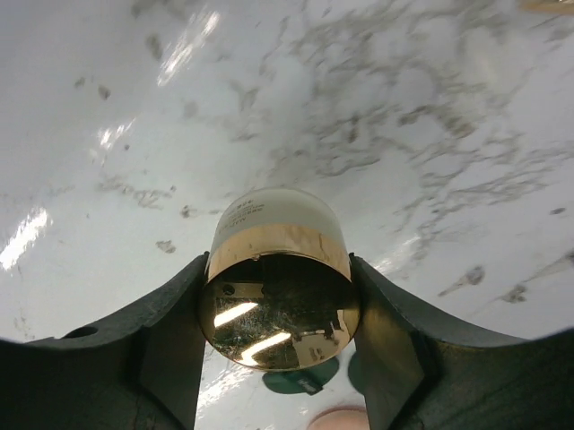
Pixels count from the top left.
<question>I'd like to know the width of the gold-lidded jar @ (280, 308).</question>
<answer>4.7 centimeters</answer>
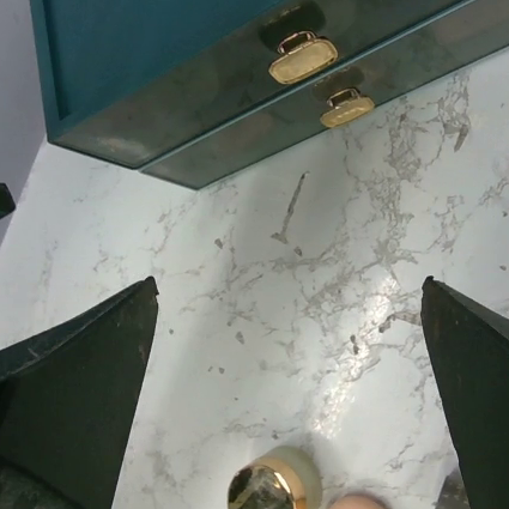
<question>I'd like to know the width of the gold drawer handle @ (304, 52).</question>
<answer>2.6 centimeters</answer>
